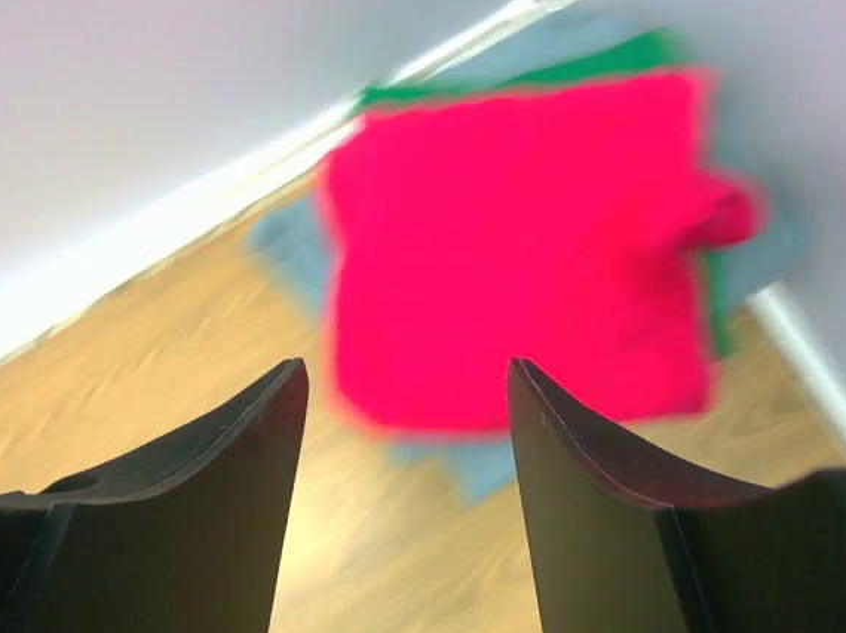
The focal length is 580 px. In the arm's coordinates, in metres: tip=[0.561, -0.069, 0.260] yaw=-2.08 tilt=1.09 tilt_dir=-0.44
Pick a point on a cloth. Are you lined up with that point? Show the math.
Cloth: at (532, 237)
Where the gripper would land if lowered vertically: (458, 401)
Error right in the image ≈ 0.042 m
Error up in the image ≈ 0.085 m
Image right, in the arm's axes = (cos(yaw), sin(yaw)) = (cos(-2.08), sin(-2.08)) = (-0.487, -0.873)
Image up, in the arm's axes = (-sin(yaw), cos(yaw)) = (0.873, -0.487)
Move = error right × image right + error up × image up = 0.042 × (-0.487, -0.873) + 0.085 × (0.873, -0.487) = (0.054, -0.078) m
Target = tip + move = (0.561, -0.069) + (0.054, -0.078) = (0.615, -0.147) m
Distance to move = √(0.054² + (-0.078)²) = 0.095 m
Lined up (within 0.02 m)? 0.095 ≥ 0.02, so no
